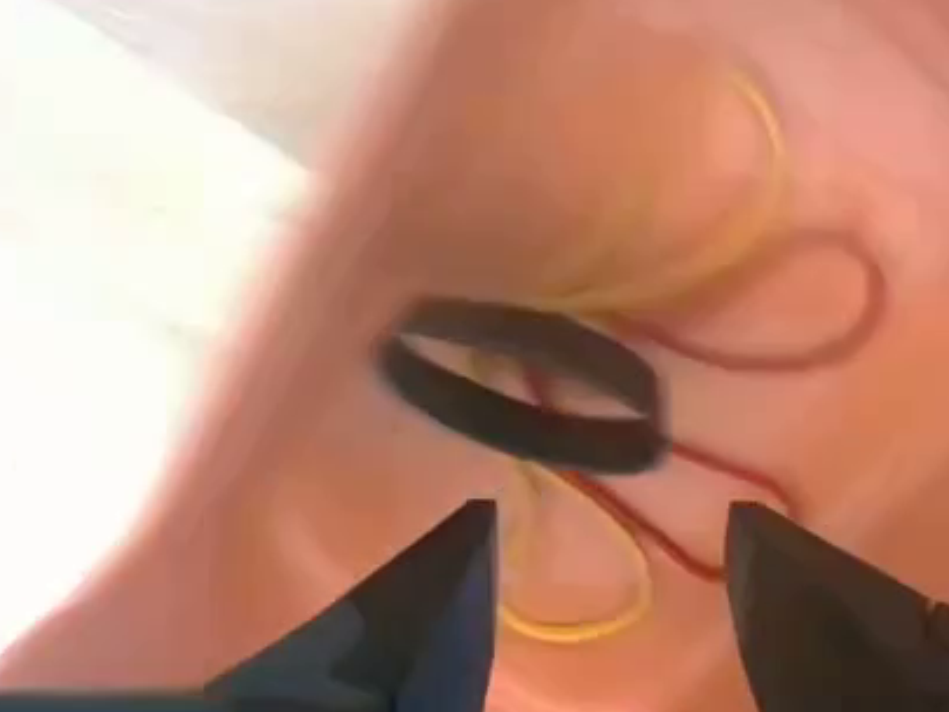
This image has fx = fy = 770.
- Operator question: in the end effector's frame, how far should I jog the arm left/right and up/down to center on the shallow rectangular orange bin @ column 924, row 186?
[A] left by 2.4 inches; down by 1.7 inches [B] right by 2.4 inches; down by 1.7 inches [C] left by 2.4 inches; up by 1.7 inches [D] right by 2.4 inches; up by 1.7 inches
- D
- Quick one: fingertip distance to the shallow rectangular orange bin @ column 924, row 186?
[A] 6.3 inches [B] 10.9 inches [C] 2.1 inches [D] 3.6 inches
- D
